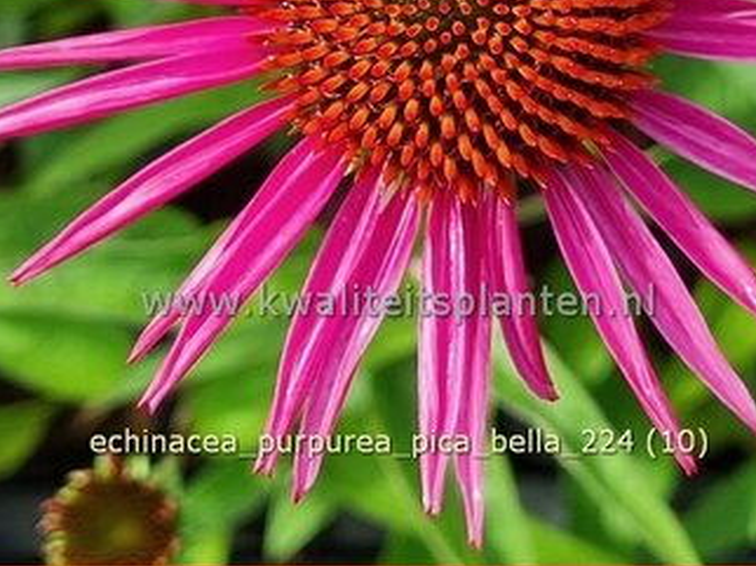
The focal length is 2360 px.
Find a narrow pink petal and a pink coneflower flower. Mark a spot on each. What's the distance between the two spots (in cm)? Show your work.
Narrow pink petal: at (475, 372), depth ≈ 19.8 cm
Pink coneflower flower: at (449, 15), depth ≈ 20.2 cm
Difference in the image plane ≈ 3.0 cm
Depth difference = 20.2 − 19.8 = 0.4 cm
Total distance = √(difference in the image plane² + depth difference²) = √(3.0² + 0.4²) = 3.0 cm
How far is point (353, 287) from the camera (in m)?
0.20
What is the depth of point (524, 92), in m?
0.20
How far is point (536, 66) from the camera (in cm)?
20.2
